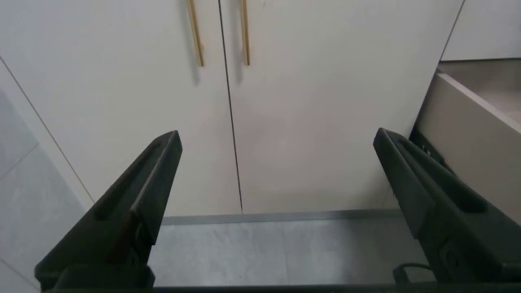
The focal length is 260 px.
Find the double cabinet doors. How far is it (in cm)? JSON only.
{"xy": [309, 121], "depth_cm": 56.2}
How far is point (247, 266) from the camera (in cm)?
73.5
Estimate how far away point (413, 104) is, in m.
0.553
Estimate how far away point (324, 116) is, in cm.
55.7
